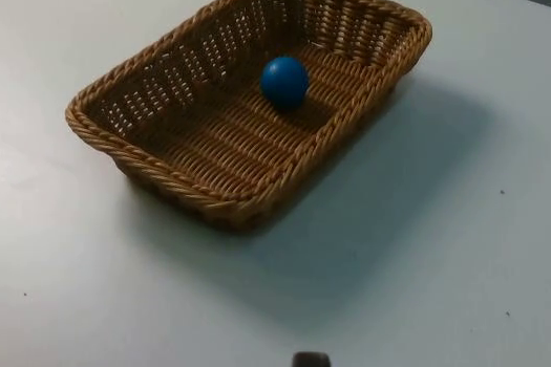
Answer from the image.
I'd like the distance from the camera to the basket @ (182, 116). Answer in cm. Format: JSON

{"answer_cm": 58.2}

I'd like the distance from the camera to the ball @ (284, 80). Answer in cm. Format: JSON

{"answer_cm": 56.0}

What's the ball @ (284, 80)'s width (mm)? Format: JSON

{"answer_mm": 42}

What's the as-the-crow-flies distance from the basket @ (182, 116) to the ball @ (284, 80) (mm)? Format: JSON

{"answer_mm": 100}

